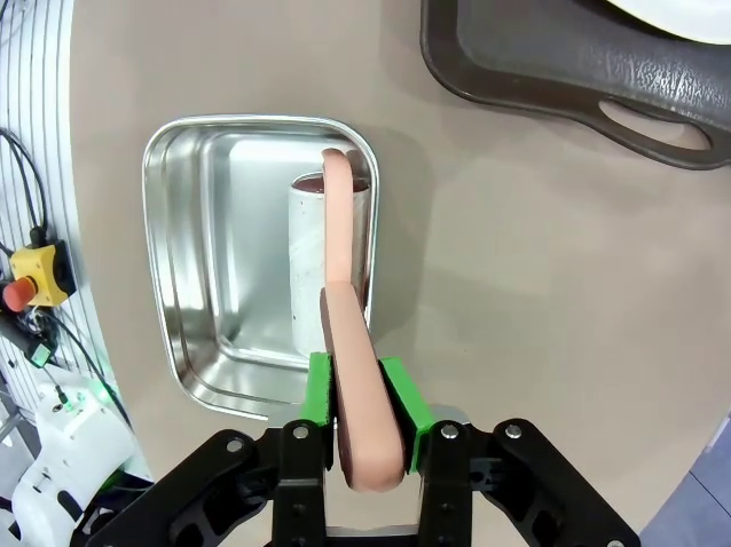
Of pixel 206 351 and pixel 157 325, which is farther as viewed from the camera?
pixel 157 325

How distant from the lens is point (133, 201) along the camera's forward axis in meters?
0.264

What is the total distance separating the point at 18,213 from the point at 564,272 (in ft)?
2.216

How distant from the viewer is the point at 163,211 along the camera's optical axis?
0.216m

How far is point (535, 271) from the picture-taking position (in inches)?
9.73

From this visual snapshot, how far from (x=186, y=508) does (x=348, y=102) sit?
212mm

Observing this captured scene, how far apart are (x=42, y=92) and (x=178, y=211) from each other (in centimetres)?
39.0

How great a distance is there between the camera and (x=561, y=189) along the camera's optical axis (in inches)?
8.85

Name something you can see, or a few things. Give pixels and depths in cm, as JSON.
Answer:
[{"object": "roll", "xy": [306, 262], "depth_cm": 21.5}, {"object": "pan", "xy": [195, 262], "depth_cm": 25.6}]

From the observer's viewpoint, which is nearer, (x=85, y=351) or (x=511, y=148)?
(x=511, y=148)

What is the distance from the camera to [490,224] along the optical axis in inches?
9.44

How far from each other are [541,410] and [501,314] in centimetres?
9.5

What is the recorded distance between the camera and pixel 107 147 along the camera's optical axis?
0.820ft

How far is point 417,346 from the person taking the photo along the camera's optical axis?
27.9 cm

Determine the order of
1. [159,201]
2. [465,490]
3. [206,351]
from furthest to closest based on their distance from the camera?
[206,351] → [159,201] → [465,490]

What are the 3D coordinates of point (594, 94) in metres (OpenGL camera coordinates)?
(0.128, 0.101, -0.193)

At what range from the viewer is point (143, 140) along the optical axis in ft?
0.805

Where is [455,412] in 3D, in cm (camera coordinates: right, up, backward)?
(2.7, -4.2, -11.8)
